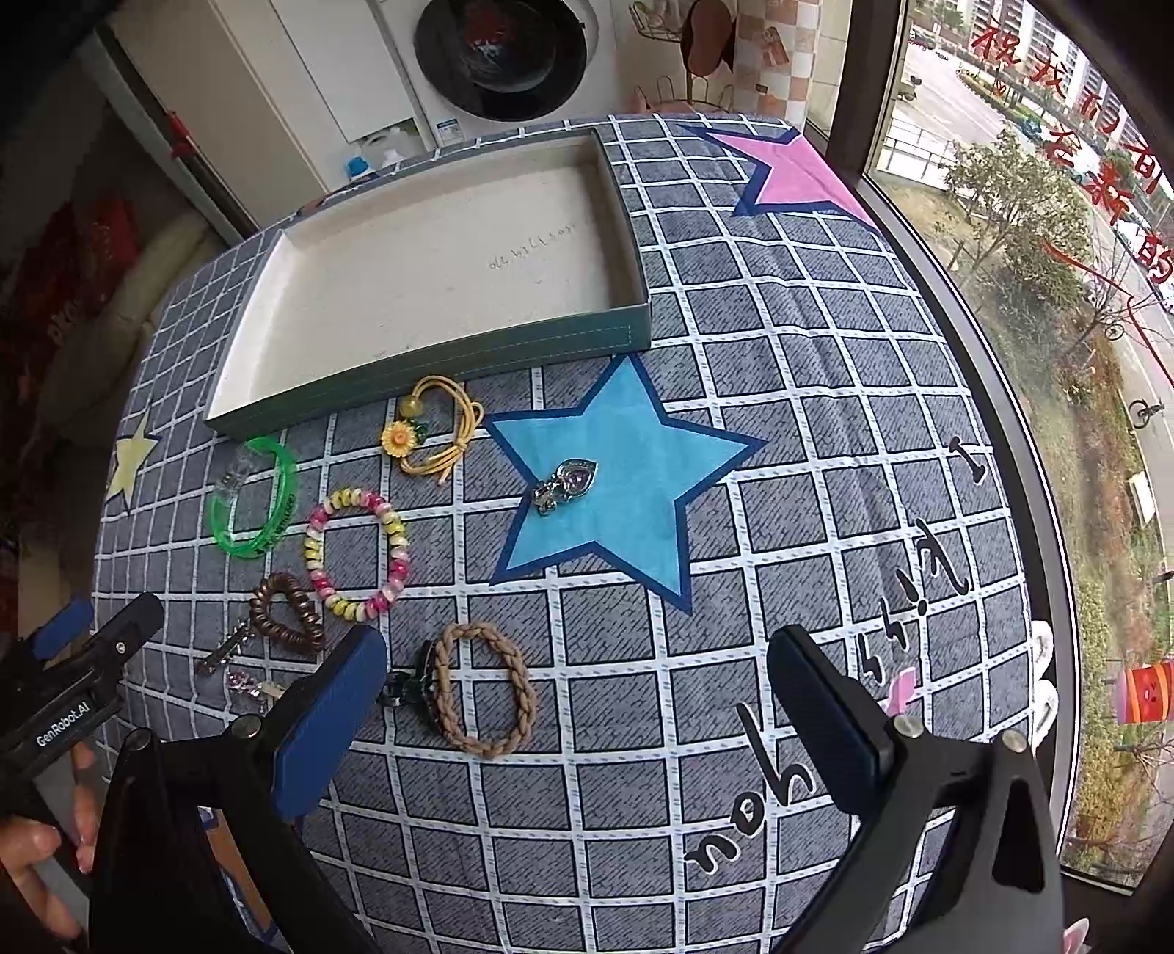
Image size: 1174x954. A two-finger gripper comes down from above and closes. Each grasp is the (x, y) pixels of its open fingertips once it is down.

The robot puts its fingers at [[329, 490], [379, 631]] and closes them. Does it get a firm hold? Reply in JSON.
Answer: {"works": true}

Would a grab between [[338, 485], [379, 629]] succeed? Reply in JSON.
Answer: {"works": true}

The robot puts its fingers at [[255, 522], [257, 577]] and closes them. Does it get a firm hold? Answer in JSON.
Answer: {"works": true}

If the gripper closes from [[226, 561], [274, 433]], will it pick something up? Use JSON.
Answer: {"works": false, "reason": "blocked"}

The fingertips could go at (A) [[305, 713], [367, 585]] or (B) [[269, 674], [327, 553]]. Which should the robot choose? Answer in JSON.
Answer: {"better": "B", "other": "slips"}

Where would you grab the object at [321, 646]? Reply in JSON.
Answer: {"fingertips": [[284, 663], [307, 558]]}

